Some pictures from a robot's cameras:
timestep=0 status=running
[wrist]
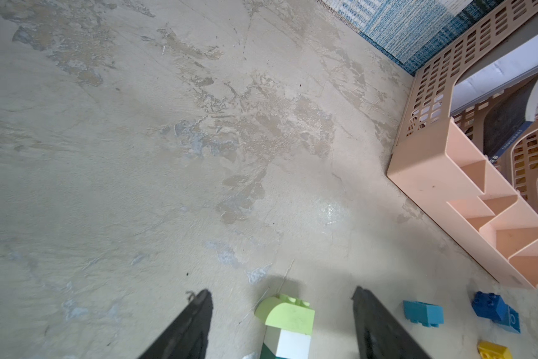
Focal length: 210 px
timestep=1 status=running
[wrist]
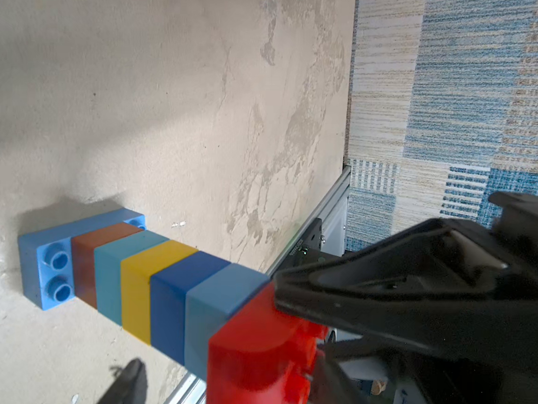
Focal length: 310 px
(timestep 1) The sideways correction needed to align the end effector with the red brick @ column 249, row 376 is 0.4 cm to the right.
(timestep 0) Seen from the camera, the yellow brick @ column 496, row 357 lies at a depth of 29.9 cm.
